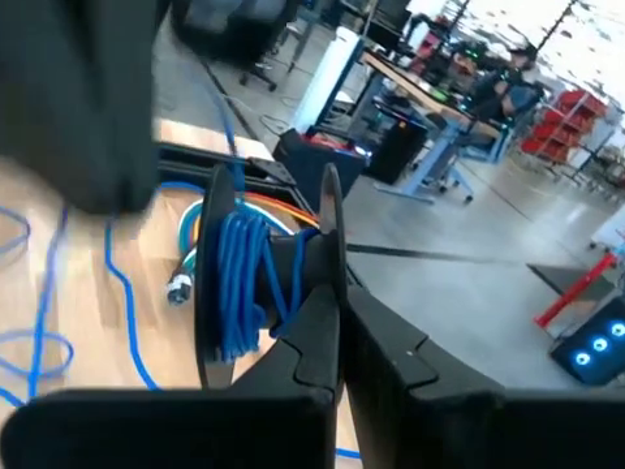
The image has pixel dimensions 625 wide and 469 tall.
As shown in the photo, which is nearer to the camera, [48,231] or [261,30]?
[261,30]

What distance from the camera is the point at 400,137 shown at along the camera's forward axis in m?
3.205

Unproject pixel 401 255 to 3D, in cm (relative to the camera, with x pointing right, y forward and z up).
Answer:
(52.5, 249.9, -12.6)

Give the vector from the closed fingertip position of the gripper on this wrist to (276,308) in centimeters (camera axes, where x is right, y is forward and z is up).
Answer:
(-1.6, 0.9, -0.4)

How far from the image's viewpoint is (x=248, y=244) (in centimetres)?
11.9

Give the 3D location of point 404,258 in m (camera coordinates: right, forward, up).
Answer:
(0.537, 2.486, -0.141)

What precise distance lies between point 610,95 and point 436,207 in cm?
336.6

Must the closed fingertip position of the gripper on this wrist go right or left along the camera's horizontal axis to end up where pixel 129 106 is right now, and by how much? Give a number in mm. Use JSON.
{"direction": "left", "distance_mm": 38}

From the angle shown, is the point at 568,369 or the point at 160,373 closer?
the point at 160,373

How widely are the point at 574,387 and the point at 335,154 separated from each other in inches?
66.81

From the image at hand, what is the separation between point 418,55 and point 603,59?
3.056 meters

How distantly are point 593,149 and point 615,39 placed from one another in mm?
1293

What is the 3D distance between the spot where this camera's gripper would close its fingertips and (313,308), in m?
0.025

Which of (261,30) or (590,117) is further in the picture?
(590,117)

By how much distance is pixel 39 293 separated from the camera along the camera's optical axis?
0.312 metres

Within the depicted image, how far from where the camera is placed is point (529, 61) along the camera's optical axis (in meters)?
3.314

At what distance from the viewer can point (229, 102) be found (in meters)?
3.154

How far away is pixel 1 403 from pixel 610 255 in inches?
117.17

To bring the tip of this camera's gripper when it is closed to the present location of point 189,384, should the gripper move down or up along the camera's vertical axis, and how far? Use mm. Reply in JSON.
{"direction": "down", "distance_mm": 96}

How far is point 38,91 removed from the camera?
74mm

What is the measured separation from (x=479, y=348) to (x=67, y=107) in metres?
2.261

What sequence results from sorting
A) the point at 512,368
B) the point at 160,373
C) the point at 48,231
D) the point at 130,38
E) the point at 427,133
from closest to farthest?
the point at 130,38 < the point at 160,373 < the point at 48,231 < the point at 512,368 < the point at 427,133

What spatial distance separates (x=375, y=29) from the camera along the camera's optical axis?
135.66 inches

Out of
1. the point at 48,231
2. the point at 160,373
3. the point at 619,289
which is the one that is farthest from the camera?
the point at 619,289

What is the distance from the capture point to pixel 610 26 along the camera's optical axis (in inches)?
193.15

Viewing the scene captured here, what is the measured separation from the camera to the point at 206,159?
56.1 centimetres

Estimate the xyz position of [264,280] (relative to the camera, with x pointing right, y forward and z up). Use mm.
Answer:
(-14, 119, -13)
